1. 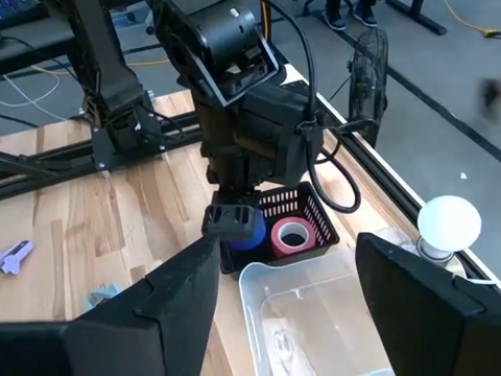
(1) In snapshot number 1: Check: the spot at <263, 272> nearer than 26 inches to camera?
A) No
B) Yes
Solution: B) Yes
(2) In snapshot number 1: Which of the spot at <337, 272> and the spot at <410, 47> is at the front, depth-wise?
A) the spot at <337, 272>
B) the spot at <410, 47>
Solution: A) the spot at <337, 272>
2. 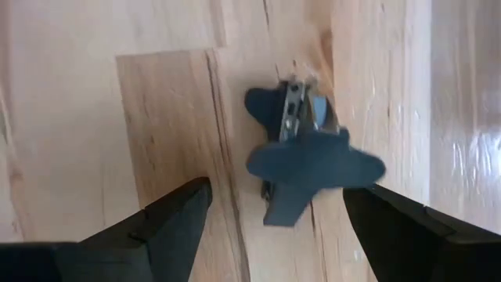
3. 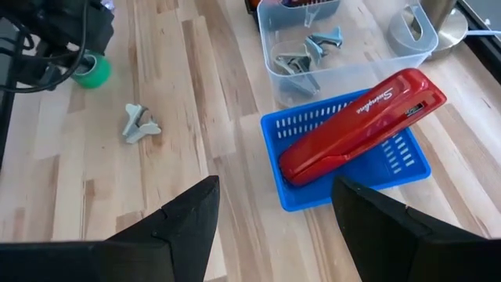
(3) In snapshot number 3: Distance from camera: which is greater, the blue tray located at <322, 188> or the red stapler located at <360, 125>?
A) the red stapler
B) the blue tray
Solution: B) the blue tray
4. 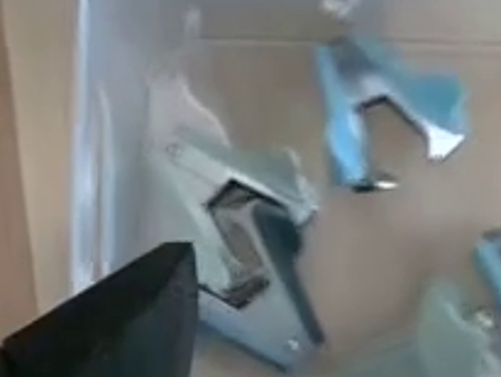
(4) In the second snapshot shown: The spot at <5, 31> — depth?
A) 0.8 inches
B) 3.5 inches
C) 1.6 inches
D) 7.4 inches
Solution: B) 3.5 inches
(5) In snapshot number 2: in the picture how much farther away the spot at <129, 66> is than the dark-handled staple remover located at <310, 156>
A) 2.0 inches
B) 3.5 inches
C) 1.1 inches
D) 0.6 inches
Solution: C) 1.1 inches
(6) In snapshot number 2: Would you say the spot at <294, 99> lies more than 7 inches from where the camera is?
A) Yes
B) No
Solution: B) No
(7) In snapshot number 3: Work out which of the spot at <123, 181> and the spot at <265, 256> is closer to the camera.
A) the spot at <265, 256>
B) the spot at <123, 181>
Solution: A) the spot at <265, 256>
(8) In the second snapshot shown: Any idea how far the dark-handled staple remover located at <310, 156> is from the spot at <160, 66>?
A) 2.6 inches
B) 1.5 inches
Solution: A) 2.6 inches
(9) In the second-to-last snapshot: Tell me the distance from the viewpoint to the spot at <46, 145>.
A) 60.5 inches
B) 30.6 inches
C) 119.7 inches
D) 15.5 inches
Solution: D) 15.5 inches
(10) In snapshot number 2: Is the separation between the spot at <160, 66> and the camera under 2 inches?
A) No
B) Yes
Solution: A) No
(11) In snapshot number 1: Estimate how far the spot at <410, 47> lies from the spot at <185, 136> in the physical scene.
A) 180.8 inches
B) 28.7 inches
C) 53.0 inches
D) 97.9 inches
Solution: D) 97.9 inches
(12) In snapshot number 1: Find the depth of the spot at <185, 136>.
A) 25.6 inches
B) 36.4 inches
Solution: A) 25.6 inches
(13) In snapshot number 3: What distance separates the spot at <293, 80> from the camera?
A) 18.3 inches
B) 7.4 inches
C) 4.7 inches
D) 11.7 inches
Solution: D) 11.7 inches
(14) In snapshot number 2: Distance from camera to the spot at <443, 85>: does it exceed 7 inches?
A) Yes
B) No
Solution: B) No
